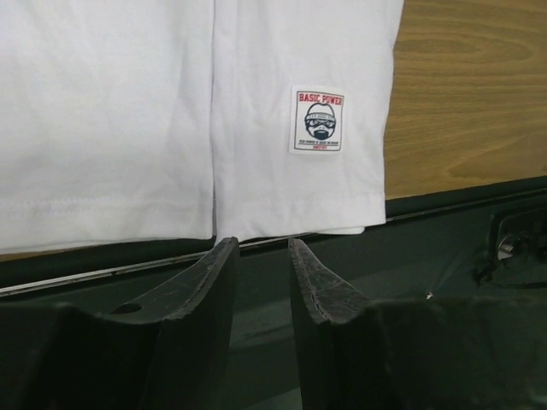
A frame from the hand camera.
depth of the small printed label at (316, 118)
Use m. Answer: 0.212
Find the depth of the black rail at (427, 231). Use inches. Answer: 11.3
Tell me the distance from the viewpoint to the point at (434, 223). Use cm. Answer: 29.0
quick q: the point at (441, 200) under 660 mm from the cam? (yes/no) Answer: yes
